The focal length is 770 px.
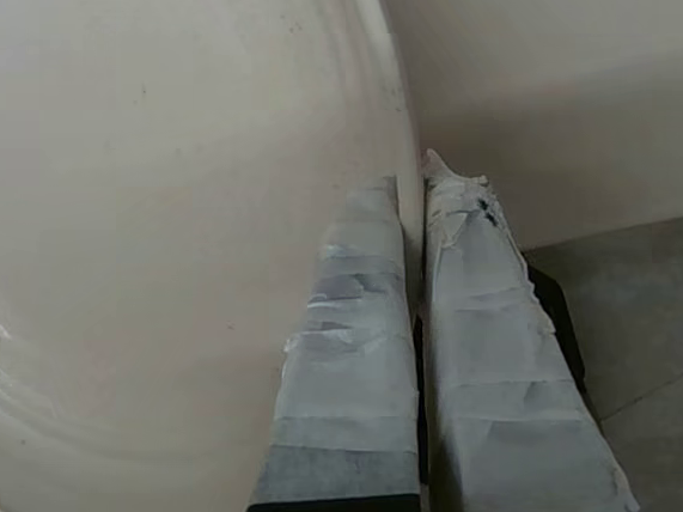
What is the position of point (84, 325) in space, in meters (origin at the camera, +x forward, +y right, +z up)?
(0.191, -0.064, -0.017)

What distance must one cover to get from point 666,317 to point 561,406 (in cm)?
109.5

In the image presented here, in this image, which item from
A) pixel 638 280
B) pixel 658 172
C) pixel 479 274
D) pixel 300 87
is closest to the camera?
pixel 479 274

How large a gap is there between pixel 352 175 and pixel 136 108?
52 mm

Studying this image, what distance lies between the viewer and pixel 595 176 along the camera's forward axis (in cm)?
19.2

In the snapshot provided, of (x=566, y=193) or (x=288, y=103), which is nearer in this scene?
(x=288, y=103)

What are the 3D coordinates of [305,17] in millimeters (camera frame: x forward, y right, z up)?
(139, -7, 44)

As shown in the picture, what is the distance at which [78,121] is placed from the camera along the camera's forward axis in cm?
17.2

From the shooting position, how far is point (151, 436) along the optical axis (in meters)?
0.186

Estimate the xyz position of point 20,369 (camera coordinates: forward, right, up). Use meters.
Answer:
(0.198, -0.082, -0.029)

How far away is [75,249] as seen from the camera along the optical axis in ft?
0.609

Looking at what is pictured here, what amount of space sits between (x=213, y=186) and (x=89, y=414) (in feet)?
0.230

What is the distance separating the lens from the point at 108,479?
0.186m

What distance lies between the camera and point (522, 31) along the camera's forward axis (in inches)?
7.18

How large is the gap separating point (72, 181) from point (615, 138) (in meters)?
0.131

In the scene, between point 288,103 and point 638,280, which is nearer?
point 288,103

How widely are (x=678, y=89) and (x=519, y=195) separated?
4.5 cm

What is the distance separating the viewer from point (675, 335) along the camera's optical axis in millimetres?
1094

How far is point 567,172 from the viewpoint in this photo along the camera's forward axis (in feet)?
0.633

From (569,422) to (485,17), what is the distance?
126 mm

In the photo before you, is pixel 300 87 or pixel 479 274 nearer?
pixel 479 274

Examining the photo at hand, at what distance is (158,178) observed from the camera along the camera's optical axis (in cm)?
17.1

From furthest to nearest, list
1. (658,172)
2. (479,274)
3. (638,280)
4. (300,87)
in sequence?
(638,280), (658,172), (300,87), (479,274)
